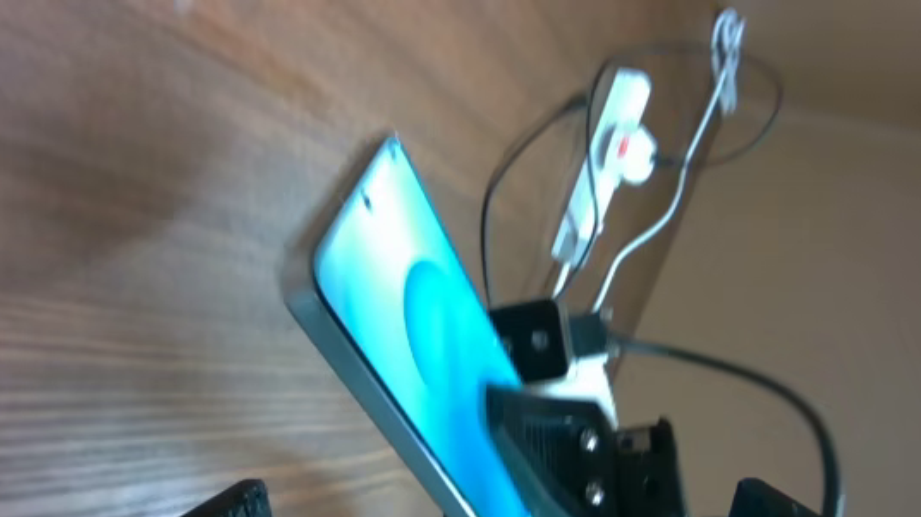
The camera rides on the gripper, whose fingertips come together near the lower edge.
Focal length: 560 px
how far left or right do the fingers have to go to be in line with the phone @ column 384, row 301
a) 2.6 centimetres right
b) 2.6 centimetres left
b
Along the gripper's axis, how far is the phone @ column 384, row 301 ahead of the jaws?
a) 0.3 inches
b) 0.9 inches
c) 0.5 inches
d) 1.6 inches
d
